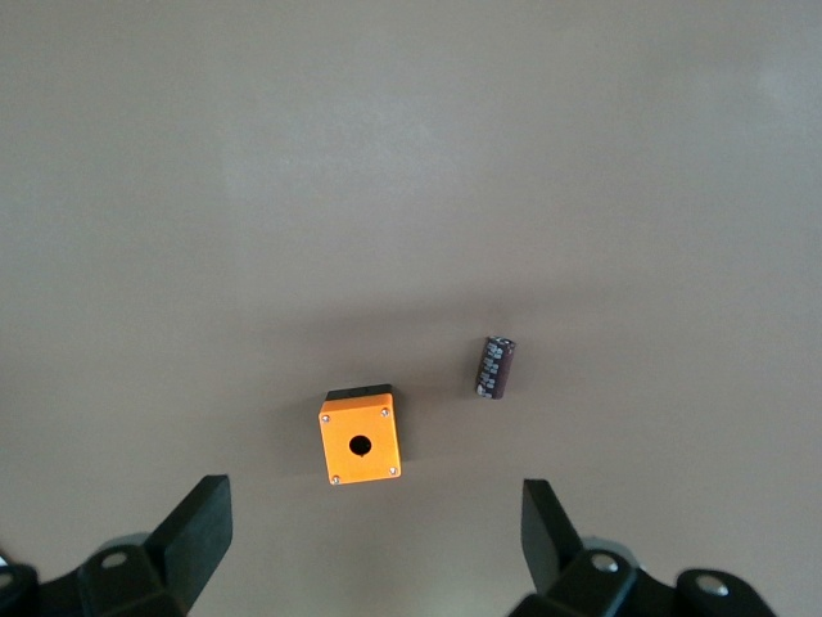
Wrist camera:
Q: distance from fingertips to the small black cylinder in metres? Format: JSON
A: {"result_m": 0.368}
